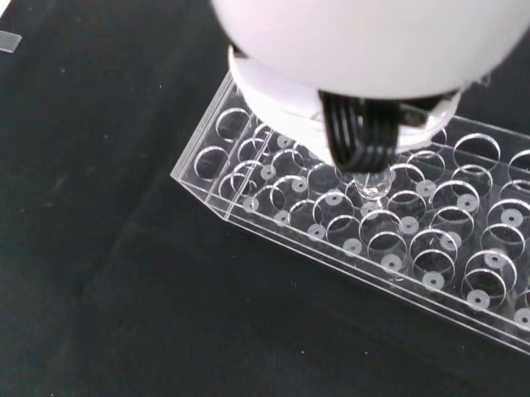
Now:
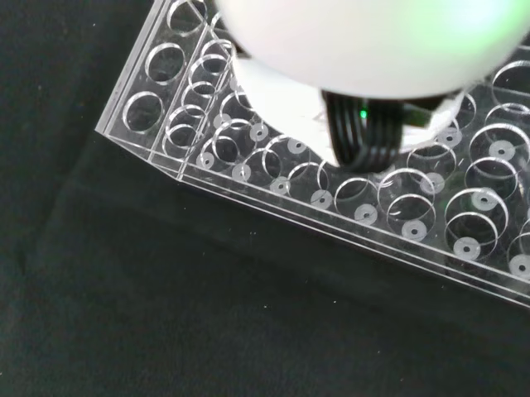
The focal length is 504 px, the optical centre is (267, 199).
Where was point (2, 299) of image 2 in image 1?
[57, 328]
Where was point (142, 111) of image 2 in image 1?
[209, 162]
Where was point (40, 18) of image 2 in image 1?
[111, 75]
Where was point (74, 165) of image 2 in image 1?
[134, 208]
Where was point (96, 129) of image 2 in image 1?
[171, 174]
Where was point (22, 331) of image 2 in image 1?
[74, 359]
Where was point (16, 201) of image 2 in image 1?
[77, 237]
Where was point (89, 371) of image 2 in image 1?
out of view
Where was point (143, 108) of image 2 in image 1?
[210, 160]
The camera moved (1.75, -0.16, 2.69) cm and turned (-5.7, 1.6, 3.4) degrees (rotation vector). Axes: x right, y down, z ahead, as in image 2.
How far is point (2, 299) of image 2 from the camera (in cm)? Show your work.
Same point in image 1: (57, 328)
Lens distortion: small
Corrected for the turn = (57, 328) rotated by (5.7, -1.6, -3.4) degrees = (52, 289)
Parallax in x = 52 - 2 = 50 px
Pixels from centre = 52 - 267 = -215 px
Depth = (focal length * move right - pixels from centre * move ahead) / parallax = (504 * 1.75 - (-215) * 2.69) / 50 = (882 - (-578.35)) / 50 = 1460.35 / 50 = 29.2 cm
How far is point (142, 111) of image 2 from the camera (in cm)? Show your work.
Same point in image 1: (209, 162)
Lens distortion: small
Corrected for the turn = (209, 162) rotated by (5.7, -1.6, -3.4) degrees = (190, 115)
Parallax in x = 190 - 142 = 48 px
Pixels from centre = 190 - 267 = -77 px
Depth = (focal length * move right - pixels from centre * move ahead) / parallax = (504 * 1.75 - (-77) * 2.69) / 48 = (882 - (-207.13)) / 48 = 1089.13 / 48 = 22.7 cm
